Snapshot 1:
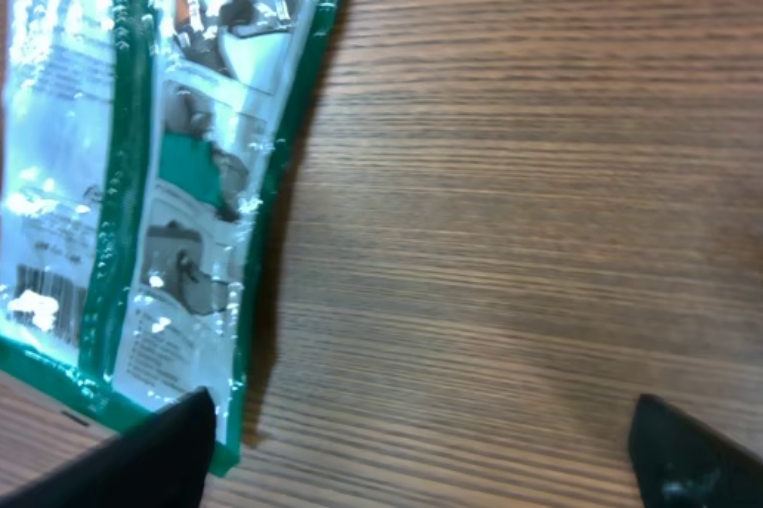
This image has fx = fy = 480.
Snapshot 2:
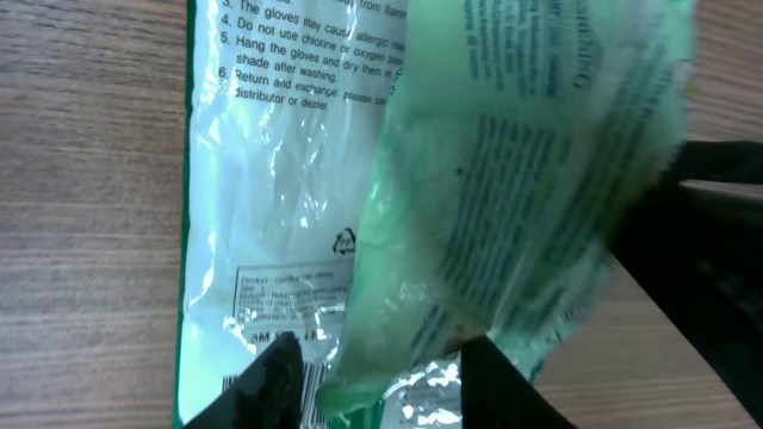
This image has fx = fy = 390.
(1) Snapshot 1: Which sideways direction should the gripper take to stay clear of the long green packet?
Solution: right
